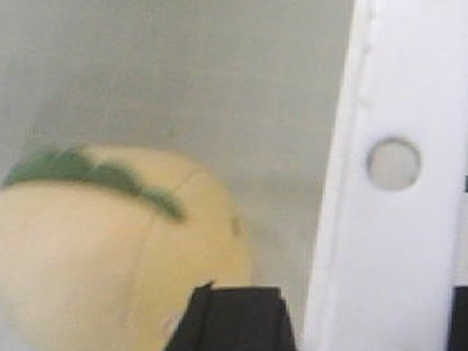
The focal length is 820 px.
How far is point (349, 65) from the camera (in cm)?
9.4
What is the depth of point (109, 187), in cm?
24.7
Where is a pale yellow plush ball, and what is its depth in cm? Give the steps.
Location: (91, 270)
Opposite edges: (19, 331), (201, 167)
Size in pixels = √((201 - 19)² + (331 - 167)²) = 245 px
Physical size ≈ 7.4 cm
Distance = focal length × physical size / size in pixels = 820 × 7.4 / 245 = 24.8 cm
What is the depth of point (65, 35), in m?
0.351
